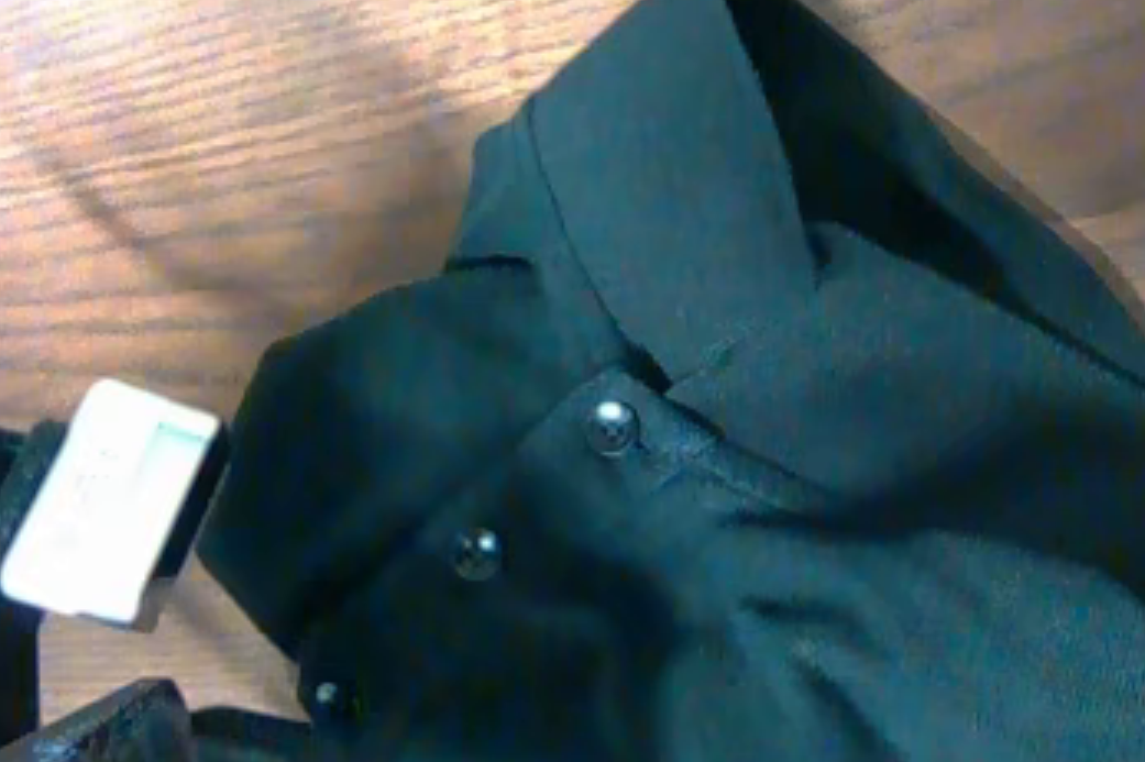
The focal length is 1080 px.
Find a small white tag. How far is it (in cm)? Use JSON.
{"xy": [77, 569], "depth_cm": 19.2}
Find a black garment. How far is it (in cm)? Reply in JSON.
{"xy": [786, 635], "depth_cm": 24.0}
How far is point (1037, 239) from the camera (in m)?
0.244
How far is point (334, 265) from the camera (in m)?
0.315
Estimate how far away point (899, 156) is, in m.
0.255
